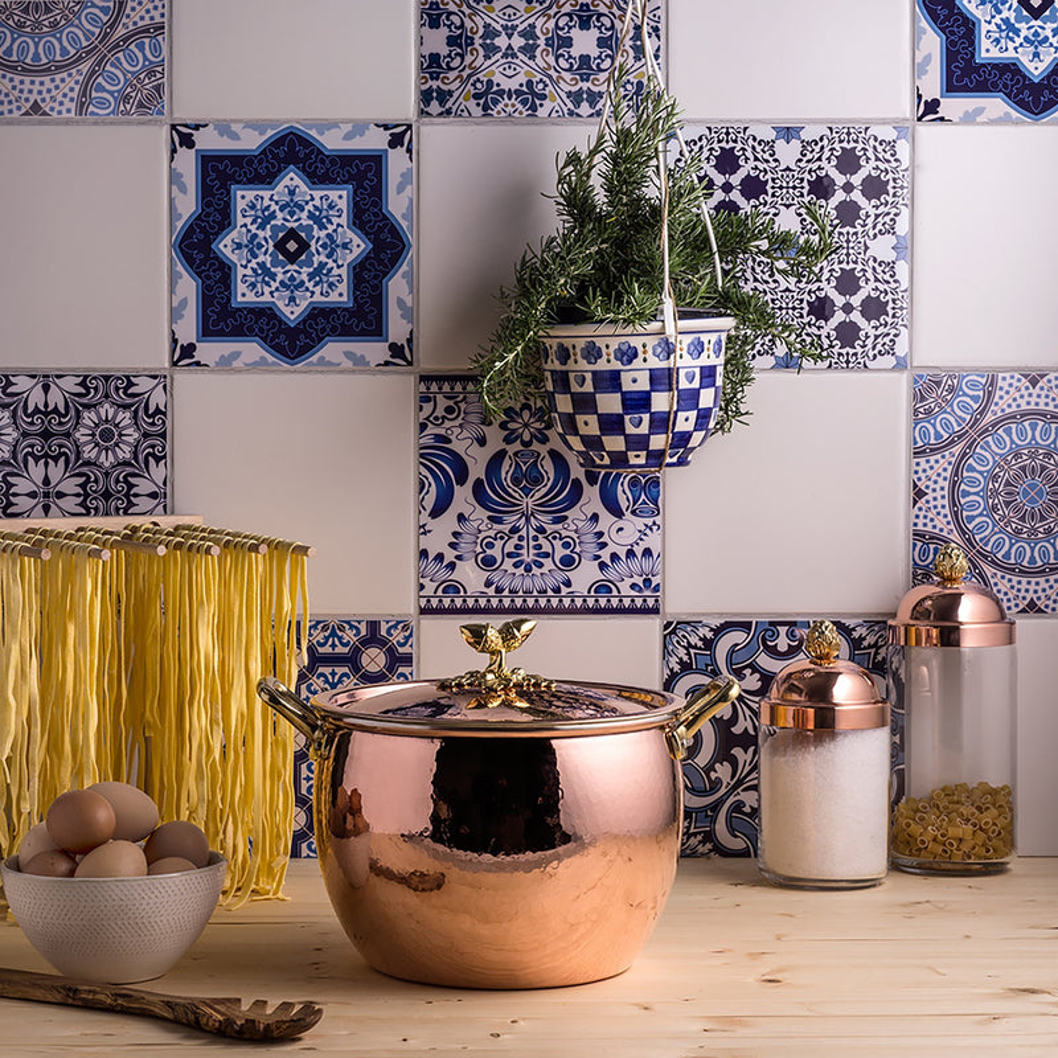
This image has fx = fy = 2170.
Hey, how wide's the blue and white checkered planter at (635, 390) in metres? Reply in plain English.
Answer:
The blue and white checkered planter at (635, 390): about 0.14 meters.
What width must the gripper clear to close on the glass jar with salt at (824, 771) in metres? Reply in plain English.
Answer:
0.10 meters or so.
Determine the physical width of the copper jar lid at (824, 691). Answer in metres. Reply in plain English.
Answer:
The copper jar lid at (824, 691): about 0.09 meters.
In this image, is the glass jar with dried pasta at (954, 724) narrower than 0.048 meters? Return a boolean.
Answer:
False
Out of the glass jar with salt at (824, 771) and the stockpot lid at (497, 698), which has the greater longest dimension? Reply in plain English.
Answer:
I think the stockpot lid.
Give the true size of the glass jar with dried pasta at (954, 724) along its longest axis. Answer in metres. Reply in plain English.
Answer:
Approximately 0.26 meters.
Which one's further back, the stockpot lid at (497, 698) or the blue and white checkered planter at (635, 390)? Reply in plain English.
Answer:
Farther: the blue and white checkered planter
